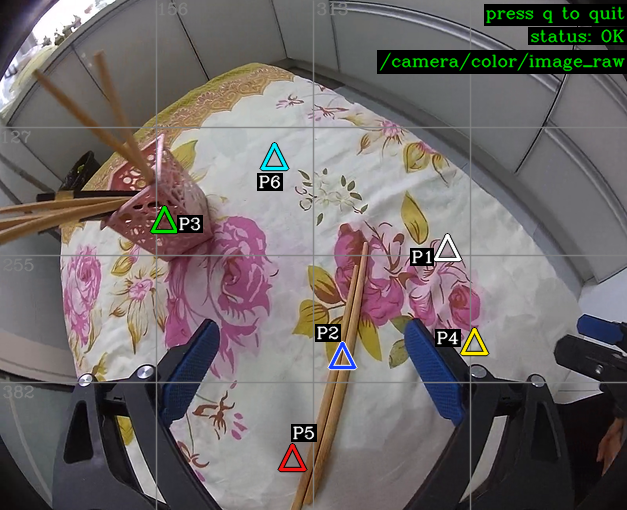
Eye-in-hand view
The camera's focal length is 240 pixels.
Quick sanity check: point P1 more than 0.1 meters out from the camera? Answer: Yes
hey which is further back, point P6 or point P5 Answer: Point P6
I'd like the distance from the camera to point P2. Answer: 0.175 meters
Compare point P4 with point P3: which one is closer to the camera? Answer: Point P4
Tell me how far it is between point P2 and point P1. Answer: 0.131 meters
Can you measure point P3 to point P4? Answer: 0.289 meters
